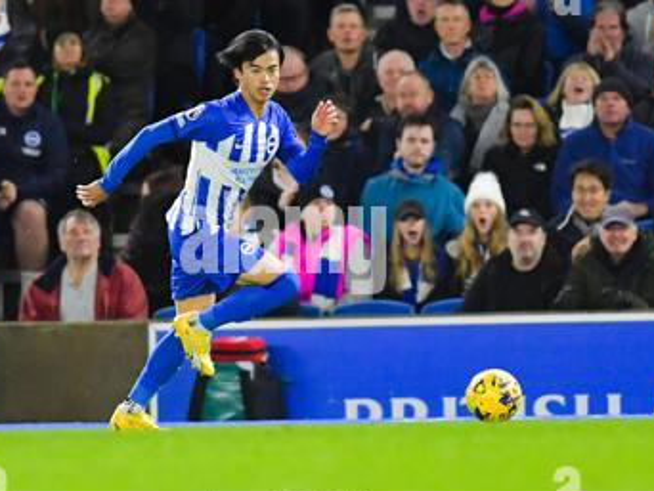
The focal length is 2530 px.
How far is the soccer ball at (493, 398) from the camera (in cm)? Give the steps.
Edges: (464, 395), (523, 395)
Actual size ≈ 32.2 cm
Size in the image = 523 - 464 = 59 px
Depth = focal length × actual size / size in the image = 2530 × 32.2 / 59 = 1380.8 cm
